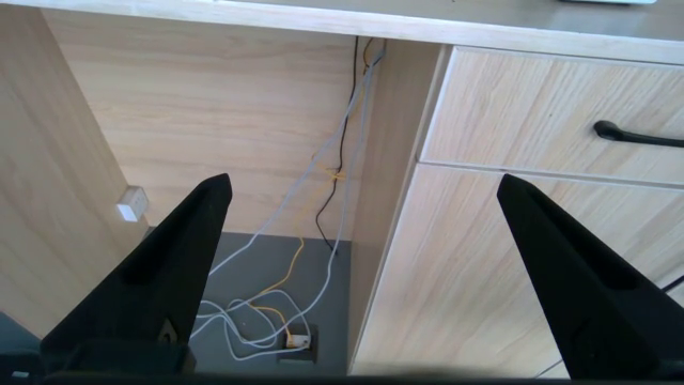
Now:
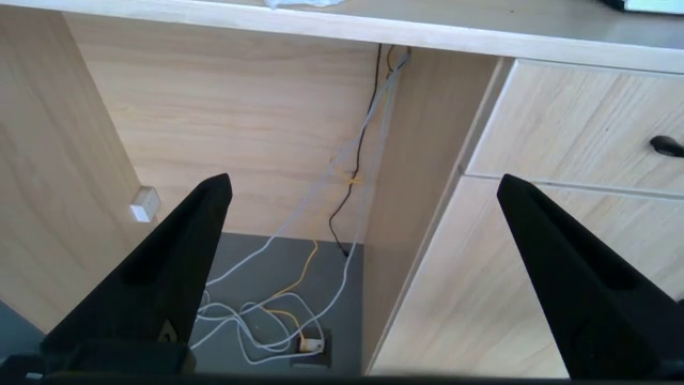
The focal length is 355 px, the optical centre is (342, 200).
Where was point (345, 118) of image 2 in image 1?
[327, 114]
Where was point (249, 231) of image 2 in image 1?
[233, 229]
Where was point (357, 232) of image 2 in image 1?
[340, 229]
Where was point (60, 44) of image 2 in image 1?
[39, 43]
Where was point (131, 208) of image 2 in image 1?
[118, 207]
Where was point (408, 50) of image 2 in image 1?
[383, 46]
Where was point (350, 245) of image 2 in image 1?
[334, 242]
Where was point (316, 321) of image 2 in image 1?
[303, 317]
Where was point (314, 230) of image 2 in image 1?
[300, 227]
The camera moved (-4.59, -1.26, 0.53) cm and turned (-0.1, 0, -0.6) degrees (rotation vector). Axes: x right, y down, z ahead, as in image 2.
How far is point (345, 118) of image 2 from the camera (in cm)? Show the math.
Same point in image 1: (327, 114)
Lens distortion: small
With the camera's turn undone = (327, 114) rotated by (0.1, 0, 0.6) degrees = (328, 113)
Parallax in x = 328 − 345 = -17 px
Pixels from centre = 328 − 342 = -14 px
Depth = (focal length × move right − pixels from centre × move ahead) / parallax = (355 × (-4.59) − (-14) × 0.53) / (-17) = (-1629.45 − (-7.42)) / (-17) = -1622.03 / (-17) = 95.4 cm
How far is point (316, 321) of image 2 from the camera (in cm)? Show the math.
Same point in image 1: (303, 317)
Lens distortion: small
With the camera's turn undone = (303, 317) rotated by (0.1, 0, 0.6) degrees = (302, 316)
Parallax in x = 302 − 316 = -14 px
Pixels from centre = 302 − 342 = -40 px
Depth = (focal length × move right − pixels from centre × move ahead) / parallax = (355 × (-4.59) − (-40) × 0.53) / (-14) = (-1629.45 − (-21.2)) / (-14) = -1608.25 / (-14) = 114.9 cm
